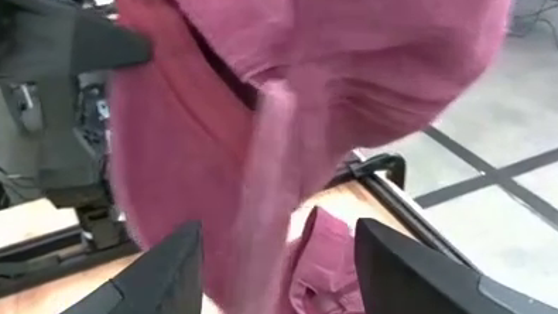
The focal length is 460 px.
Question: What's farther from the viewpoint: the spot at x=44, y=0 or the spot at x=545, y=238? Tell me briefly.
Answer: The more distant is the spot at x=545, y=238.

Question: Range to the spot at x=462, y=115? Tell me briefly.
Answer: Close to 251.9 cm.

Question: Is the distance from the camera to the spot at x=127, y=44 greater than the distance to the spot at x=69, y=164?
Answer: No.

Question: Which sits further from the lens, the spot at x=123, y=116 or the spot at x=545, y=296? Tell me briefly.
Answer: I'd go with the spot at x=545, y=296.

